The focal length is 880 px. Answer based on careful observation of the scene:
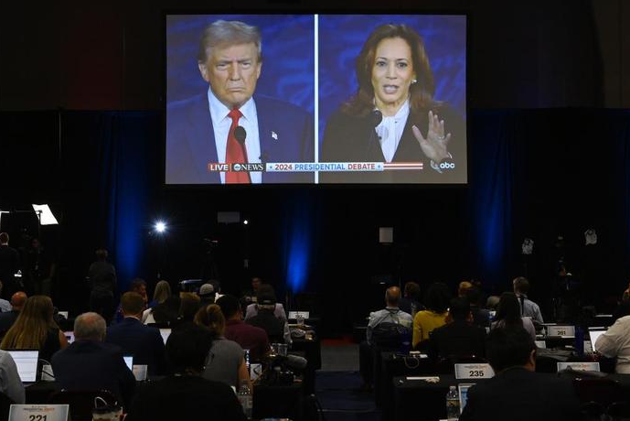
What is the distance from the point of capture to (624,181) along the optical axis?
14425mm

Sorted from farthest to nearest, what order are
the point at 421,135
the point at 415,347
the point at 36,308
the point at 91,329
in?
the point at 421,135
the point at 415,347
the point at 36,308
the point at 91,329

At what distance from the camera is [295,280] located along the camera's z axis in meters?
14.6

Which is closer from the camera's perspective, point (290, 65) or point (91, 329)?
point (91, 329)

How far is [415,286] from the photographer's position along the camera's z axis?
980 cm

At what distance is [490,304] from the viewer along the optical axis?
32.0ft

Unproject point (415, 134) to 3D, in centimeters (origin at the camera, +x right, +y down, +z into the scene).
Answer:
(147, -110, 1287)

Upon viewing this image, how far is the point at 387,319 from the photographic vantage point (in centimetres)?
831

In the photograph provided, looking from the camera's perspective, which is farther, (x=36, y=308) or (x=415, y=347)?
(x=415, y=347)

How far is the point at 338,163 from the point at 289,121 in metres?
0.97

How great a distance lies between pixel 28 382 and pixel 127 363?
29.8 inches

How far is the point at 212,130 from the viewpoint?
42.7ft

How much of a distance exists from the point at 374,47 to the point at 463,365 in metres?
8.65

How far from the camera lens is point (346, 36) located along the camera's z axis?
13.1m

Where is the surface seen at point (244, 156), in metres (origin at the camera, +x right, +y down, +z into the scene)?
(-1.03, -0.80, 12.92)

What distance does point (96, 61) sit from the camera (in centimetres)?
1508

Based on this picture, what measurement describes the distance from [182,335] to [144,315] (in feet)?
17.5

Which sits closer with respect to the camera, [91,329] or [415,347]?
[91,329]

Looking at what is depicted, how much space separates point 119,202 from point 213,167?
2.60m

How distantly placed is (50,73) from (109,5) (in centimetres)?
153

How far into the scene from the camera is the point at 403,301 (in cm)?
976

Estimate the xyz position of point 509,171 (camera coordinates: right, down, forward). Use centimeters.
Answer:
(319, -64, 1445)

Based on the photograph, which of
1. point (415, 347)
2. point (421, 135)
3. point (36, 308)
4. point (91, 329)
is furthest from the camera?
point (421, 135)
